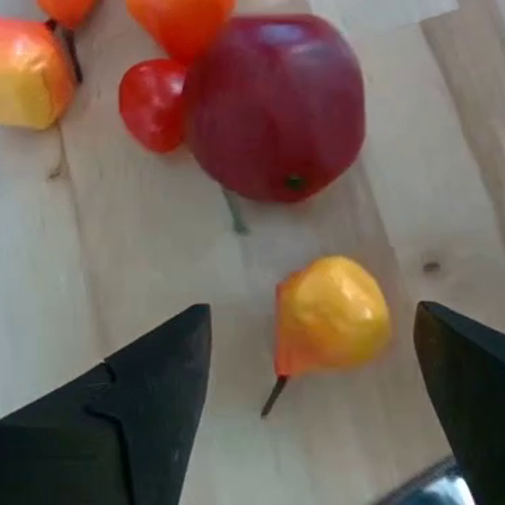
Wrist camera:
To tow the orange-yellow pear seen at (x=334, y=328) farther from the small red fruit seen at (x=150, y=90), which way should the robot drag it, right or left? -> right
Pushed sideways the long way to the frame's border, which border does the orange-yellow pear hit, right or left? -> left
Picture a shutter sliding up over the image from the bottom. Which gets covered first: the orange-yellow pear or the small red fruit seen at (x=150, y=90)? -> the orange-yellow pear
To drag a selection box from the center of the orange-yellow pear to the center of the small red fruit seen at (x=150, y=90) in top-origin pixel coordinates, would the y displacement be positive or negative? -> negative
